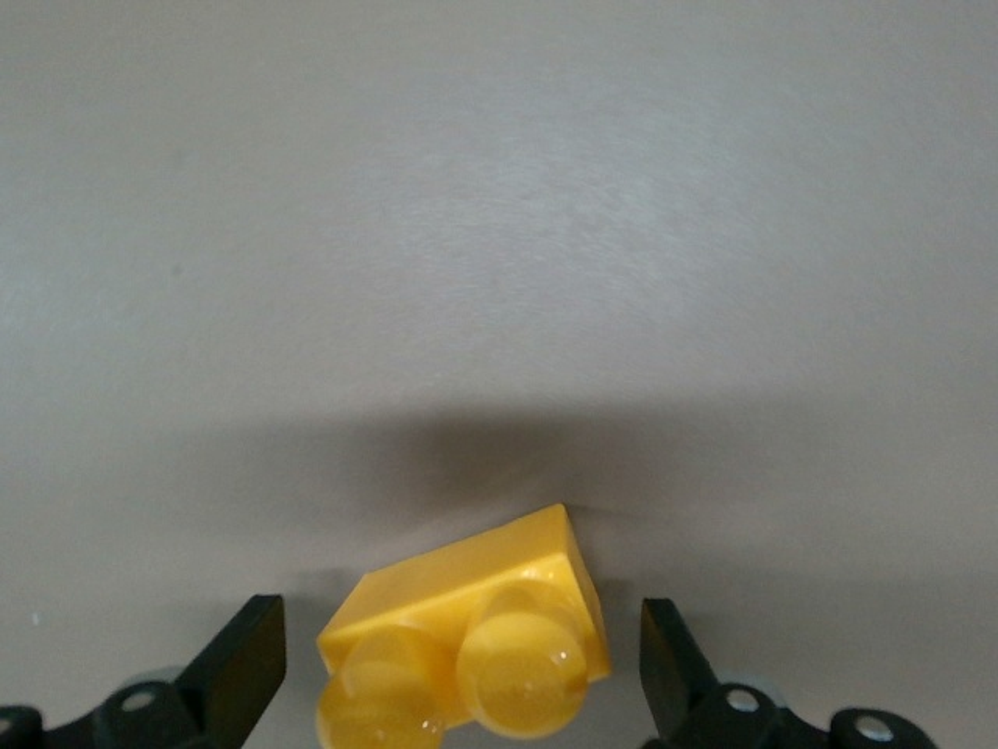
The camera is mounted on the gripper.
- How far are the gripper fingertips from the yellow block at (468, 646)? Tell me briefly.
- About 4.6 centimetres from the yellow block at (468, 646).
